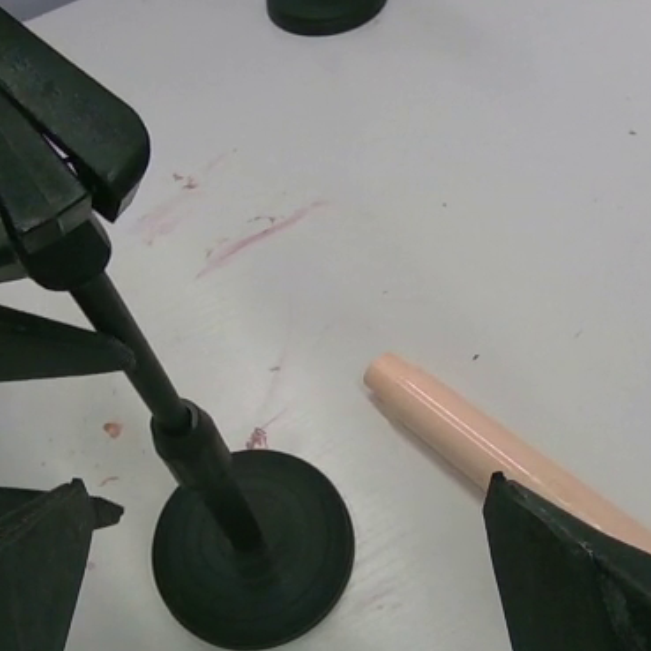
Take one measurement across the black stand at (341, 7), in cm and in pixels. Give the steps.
True size ≈ 10.0 cm
Edges: (269, 7), (381, 7)
Size in the image = 381 - 269 = 112 px
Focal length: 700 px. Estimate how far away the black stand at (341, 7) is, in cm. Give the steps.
Distance from the camera = focal length · true size / size in the image = 700 · 10.0 / 112 = 62.5 cm
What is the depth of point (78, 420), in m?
0.43
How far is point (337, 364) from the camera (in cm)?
43.3
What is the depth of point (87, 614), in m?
0.37
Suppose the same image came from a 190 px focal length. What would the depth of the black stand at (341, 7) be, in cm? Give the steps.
Distance from the camera = focal length · true size / size in the image = 190 · 10.0 / 112 = 17.0 cm
